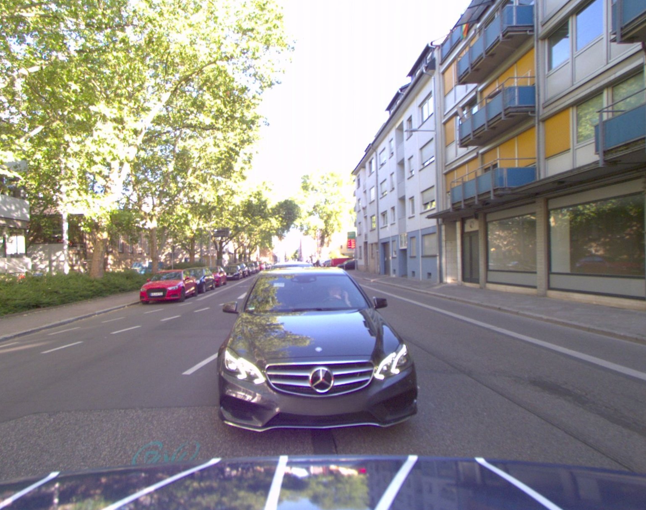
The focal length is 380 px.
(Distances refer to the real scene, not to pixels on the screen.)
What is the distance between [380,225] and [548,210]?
77.2ft

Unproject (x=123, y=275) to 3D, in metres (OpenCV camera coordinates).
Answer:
(-12.03, 1.23, 21.61)

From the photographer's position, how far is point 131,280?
70.8 feet

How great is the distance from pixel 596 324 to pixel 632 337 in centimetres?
135

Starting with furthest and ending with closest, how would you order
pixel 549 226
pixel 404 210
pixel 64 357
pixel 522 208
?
1. pixel 404 210
2. pixel 522 208
3. pixel 549 226
4. pixel 64 357

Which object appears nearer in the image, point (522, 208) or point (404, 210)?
point (522, 208)

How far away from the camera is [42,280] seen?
14651 millimetres

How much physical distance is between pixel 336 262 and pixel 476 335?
55.0 metres

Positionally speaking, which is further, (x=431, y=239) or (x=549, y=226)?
(x=431, y=239)

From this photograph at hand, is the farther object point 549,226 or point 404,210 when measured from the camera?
point 404,210

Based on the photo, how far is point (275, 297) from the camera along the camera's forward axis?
4.96 meters

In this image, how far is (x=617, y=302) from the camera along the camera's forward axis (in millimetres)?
11054

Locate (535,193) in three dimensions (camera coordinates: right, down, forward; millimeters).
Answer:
(6780, -1971, 13286)

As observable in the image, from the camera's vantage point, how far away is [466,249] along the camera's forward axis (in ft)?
64.1

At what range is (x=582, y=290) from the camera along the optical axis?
40.1ft

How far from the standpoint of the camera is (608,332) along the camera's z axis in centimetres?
866

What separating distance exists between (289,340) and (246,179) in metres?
30.3

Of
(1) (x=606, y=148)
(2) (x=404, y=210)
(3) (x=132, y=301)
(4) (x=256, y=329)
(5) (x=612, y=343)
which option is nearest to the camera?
(4) (x=256, y=329)

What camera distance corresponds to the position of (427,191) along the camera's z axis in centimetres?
2474

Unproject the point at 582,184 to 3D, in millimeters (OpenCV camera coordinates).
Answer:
(7283, -1995, 11811)

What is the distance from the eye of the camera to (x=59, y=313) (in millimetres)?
12751

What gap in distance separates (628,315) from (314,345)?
10.3m

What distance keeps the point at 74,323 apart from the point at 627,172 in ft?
51.5
